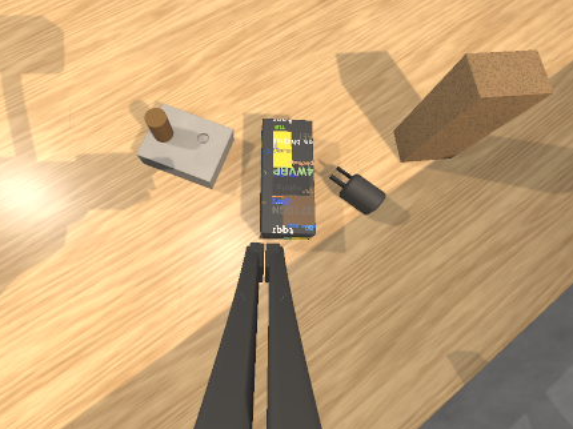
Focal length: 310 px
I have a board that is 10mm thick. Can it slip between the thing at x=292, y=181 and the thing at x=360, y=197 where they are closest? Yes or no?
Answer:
yes
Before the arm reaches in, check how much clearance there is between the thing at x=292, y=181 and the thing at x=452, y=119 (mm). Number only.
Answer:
104
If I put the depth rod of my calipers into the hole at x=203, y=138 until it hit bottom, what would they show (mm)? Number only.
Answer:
4
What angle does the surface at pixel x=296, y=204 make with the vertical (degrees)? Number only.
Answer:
90
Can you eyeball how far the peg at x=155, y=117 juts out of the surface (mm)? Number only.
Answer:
30
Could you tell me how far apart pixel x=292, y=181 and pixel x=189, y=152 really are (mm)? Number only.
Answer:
109
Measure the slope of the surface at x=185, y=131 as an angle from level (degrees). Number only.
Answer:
0
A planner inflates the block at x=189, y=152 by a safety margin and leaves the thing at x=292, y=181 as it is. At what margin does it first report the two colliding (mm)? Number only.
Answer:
30
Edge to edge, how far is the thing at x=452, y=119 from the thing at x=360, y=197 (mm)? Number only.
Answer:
58
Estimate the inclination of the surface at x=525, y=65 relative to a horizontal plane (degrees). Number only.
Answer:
0
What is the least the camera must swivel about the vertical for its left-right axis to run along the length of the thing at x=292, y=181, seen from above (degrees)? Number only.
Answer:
90
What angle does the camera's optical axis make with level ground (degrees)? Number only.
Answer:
74
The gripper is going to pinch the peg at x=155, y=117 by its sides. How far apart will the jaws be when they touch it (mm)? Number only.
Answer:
20
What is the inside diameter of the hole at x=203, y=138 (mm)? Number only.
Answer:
12
